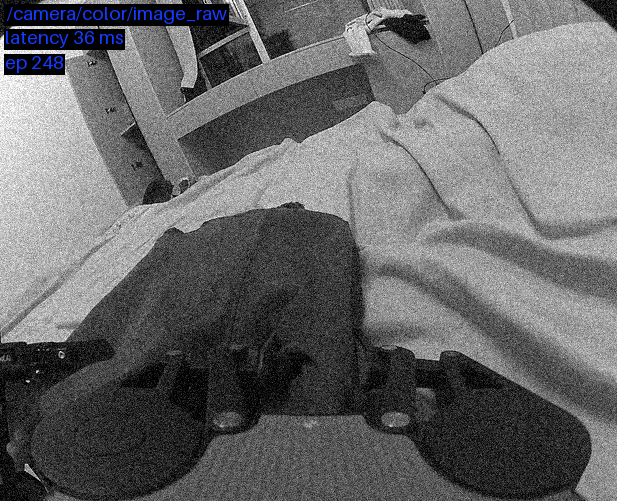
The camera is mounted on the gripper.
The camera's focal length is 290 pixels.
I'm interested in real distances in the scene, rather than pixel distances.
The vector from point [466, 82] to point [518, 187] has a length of 24.5 cm.
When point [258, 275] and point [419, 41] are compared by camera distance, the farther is point [419, 41].
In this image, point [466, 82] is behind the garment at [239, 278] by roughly 15.3 cm.
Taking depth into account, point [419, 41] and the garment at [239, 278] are 177.0 cm apart.
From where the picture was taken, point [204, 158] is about 207.6 cm away.
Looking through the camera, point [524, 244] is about 13.2 cm away.
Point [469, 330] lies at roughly 13.1 cm from the camera.
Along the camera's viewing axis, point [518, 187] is 19.3 cm out.
